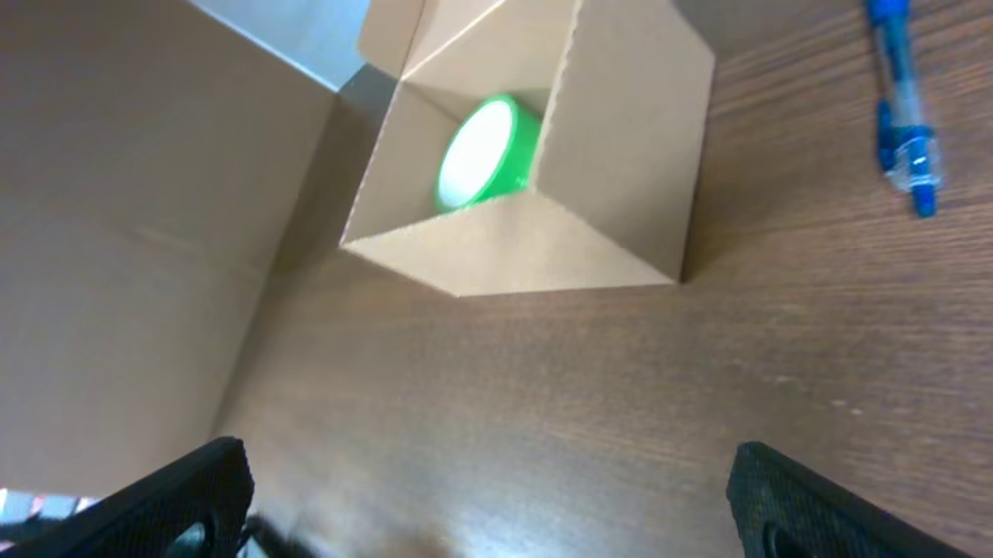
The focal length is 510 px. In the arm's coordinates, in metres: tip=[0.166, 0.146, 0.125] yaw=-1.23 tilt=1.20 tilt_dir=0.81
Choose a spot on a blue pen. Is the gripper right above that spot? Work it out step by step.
Blue pen: at (908, 144)
Where the gripper would land: (796, 519)
Gap right in the picture ~ 0.076 m
Gap up in the picture ~ 0.114 m
Picture right, in the arm's axes = (cos(yaw), sin(yaw)) = (cos(-1.23), sin(-1.23)) = (0.334, -0.942)
Picture up, in the arm's axes = (-sin(yaw), cos(yaw)) = (0.942, 0.334)
Move = gap right * picture right + gap up * picture up = 0.076 * (0.334, -0.942) + 0.114 * (0.942, 0.334) = (0.133, -0.034) m
Goal = tip + move = (0.166, 0.146) + (0.133, -0.034) = (0.299, 0.112) m
Length of the move = sqrt(0.133**2 + (-0.034)**2) = 0.137 m
Lined up (within 0.02 m)? 0.137 >= 0.02, so no
